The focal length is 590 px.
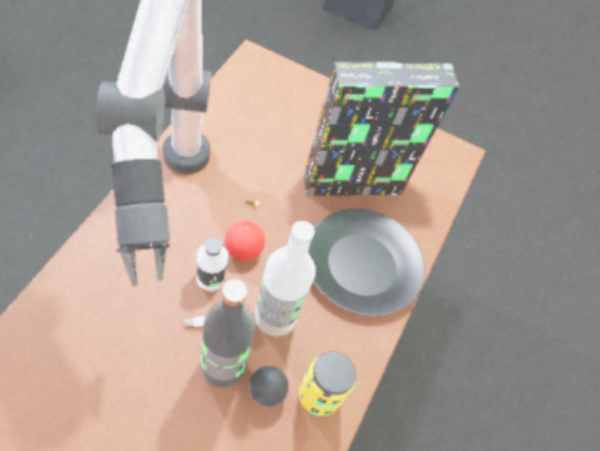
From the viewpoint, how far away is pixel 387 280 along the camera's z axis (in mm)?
1156

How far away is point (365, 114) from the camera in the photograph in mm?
1041

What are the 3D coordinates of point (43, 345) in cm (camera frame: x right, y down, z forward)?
(-43.9, 20.6, 97.8)

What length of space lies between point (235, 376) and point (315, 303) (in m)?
0.222

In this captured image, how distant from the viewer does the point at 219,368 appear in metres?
0.914

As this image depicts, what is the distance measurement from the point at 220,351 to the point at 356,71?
0.505m

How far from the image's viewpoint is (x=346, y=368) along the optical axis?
3.010 feet

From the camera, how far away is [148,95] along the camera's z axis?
0.784m

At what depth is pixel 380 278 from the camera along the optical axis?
3.788ft

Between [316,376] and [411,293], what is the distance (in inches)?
12.10

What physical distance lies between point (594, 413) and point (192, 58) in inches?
67.99

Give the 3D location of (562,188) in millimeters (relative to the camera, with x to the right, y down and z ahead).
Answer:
(1028, -145, 2444)

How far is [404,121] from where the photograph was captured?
1072mm

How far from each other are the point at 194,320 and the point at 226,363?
0.171 metres

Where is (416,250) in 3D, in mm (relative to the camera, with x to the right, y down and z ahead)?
(225, 49, 1181)

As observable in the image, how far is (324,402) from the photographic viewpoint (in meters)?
0.932

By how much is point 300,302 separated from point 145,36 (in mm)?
469

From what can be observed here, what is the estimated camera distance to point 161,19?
0.751m
